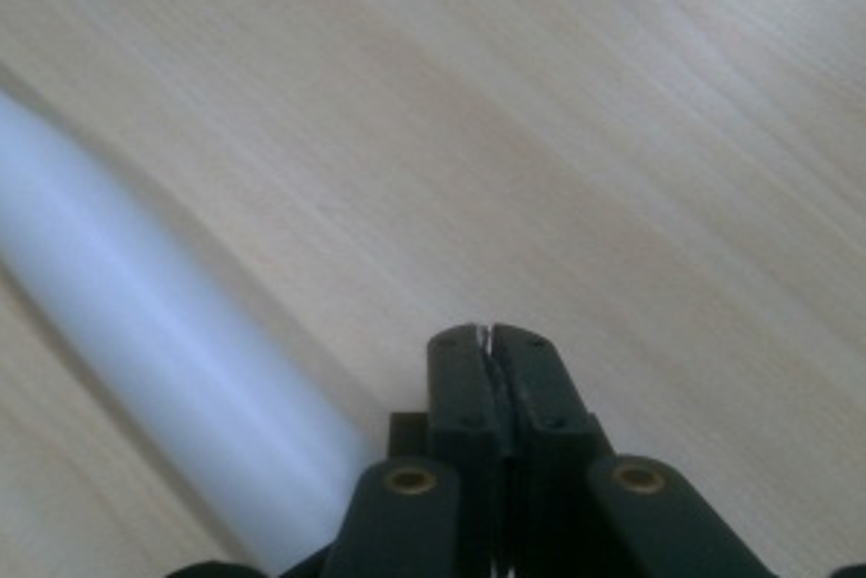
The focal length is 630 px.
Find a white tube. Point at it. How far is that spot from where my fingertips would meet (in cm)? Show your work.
Where the fingertips would meet: at (475, 382), depth ≈ 11.2 cm
White tube: at (271, 457), depth ≈ 9.2 cm
Ahead = object depth − fingertip depth = 9.2 − 11.2 = -2.0 cm
Right of the fingertips ≈ -3.1 cm
Down from the fingertips ≈ 0.9 cm
Total distance = √(ahead² + right² + down²) = √((-2.0)² + (-3.1)² + 0.9²) = 3.8 cm
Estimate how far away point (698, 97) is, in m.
0.155
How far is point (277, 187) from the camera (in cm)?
13.6
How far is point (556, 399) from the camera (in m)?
0.083
